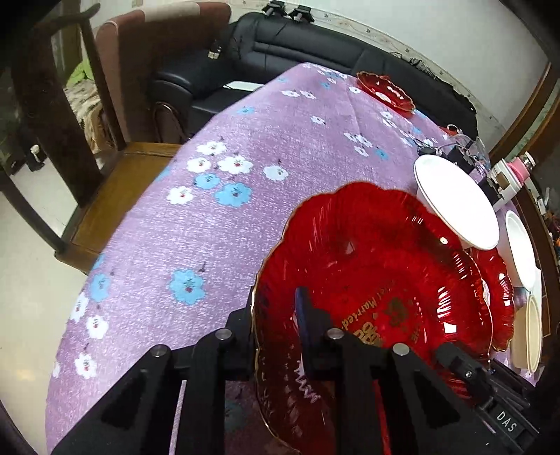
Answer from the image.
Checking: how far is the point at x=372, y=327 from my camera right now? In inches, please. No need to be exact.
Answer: It's about 5 in away.
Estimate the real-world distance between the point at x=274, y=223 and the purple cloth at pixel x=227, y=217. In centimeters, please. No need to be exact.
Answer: Approximately 3 cm.
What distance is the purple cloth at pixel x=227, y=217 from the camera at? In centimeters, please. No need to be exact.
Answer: Close to 15 cm.
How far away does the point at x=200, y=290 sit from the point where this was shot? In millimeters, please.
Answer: 119 mm.
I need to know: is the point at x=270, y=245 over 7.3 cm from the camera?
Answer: yes
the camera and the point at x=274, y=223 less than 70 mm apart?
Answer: no
